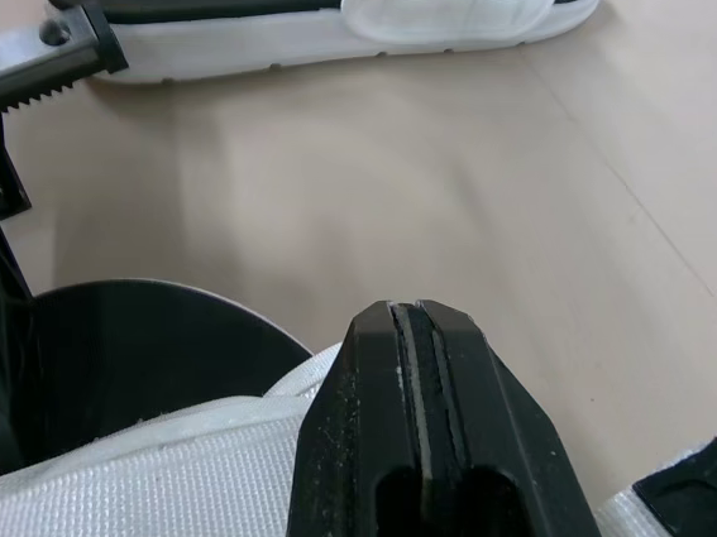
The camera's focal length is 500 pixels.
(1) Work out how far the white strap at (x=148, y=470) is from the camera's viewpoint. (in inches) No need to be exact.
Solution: About 3 inches.
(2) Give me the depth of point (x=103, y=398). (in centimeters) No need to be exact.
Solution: About 11 centimeters.
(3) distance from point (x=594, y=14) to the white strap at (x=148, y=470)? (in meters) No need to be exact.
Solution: About 0.33 meters.
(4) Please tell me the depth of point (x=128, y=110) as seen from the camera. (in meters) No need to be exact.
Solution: About 0.21 meters.
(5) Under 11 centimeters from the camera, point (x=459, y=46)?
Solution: No.
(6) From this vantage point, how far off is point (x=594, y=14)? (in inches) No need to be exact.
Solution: About 11 inches.
